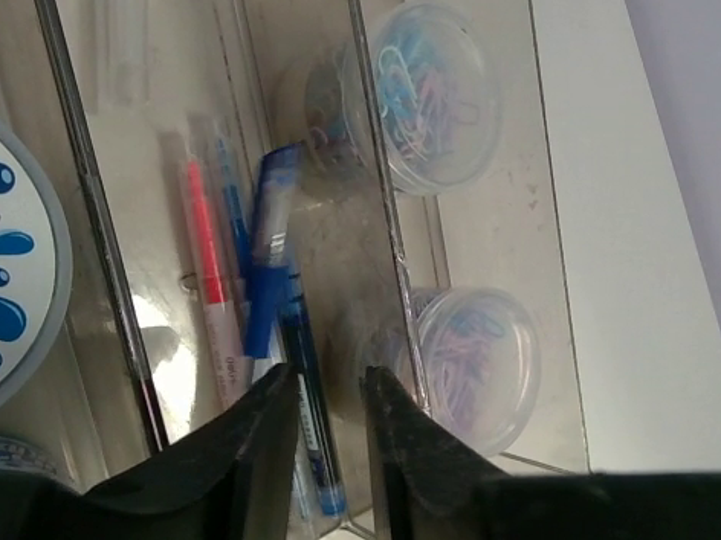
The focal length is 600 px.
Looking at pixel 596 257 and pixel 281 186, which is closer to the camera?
pixel 281 186

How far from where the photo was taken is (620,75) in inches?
14.34

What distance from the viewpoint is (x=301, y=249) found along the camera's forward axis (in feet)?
0.694

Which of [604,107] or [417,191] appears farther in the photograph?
[604,107]

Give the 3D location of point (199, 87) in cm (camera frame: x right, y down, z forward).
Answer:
(-5.3, -6.0, 19.9)

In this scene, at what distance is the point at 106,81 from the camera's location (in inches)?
7.15

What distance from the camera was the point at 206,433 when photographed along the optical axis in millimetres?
95

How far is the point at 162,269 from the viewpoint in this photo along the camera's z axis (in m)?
0.190

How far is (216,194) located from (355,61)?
0.209 feet

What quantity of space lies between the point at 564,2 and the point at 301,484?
0.927 ft

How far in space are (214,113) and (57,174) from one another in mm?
55

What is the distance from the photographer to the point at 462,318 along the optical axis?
0.661ft

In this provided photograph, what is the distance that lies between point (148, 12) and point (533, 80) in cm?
13.0

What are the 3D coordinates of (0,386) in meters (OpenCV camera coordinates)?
(-0.062, 0.020, 0.101)

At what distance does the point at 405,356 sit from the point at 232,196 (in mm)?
79

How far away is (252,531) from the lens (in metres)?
0.091

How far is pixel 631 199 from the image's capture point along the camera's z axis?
0.370m

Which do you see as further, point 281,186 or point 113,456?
point 281,186

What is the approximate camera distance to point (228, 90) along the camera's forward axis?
0.205 metres

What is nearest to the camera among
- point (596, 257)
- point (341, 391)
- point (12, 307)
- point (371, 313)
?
point (12, 307)

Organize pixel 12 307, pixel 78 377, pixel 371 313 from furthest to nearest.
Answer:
pixel 371 313, pixel 78 377, pixel 12 307

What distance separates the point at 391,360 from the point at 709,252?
357mm

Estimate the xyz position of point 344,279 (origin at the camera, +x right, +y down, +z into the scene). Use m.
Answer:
(-0.005, 0.004, 0.199)
